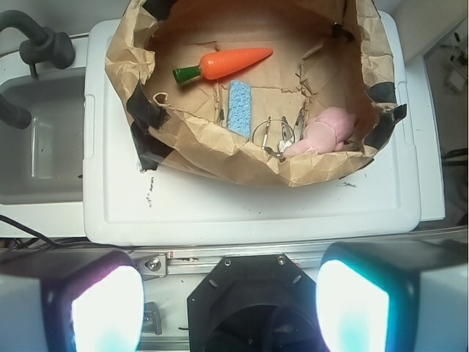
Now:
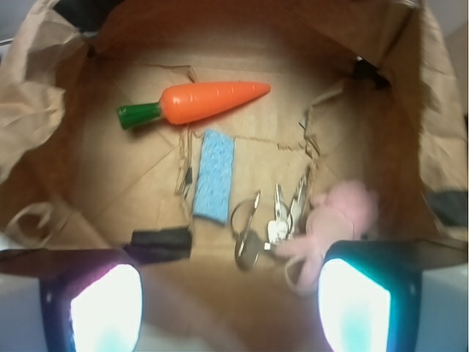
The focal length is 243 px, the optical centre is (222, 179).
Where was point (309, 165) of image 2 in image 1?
[305, 101]
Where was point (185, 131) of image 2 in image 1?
[217, 85]
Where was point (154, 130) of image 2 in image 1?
[196, 87]
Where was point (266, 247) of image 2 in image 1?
[278, 155]
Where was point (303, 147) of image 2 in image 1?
[300, 89]
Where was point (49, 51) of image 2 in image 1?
[142, 31]
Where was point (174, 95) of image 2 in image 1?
[208, 59]
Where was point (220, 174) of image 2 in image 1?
[243, 108]
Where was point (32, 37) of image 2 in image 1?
[134, 22]
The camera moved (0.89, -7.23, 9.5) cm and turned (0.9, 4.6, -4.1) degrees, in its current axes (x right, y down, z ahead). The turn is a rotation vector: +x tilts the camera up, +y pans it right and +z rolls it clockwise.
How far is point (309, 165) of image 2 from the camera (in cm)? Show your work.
In image 1: (305, 101)
Lens distortion: small
Corrected for the turn = (305, 101) rotated by (-0.9, -4.6, 4.1) degrees = (288, 112)
Shift in y = 112 − 165 = -53 px
Pixels from centre = 112 − 179 = -67 px
Depth = (focal length × move down − pixels from centre × move ahead) / shift = (243 × (-7.23) − (-67) × 9.5) / (-53) = (-1756.89 − (-636.5)) / (-53) = -1120.39 / (-53) = 21.1 cm
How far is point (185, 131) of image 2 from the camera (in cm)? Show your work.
In image 1: (217, 85)
Lens distortion: small
Corrected for the turn = (217, 85) rotated by (-0.9, -4.6, 4.1) degrees = (204, 88)
Shift in y = 88 − 131 = -43 px
Pixels from centre = 88 − 179 = -91 px
Depth = (focal length × move down − pixels from centre × move ahead) / shift = (243 × (-7.23) − (-91) × 9.5) / (-43) = (-1756.89 − (-864.5)) / (-43) = -892.39 / (-43) = 20.8 cm
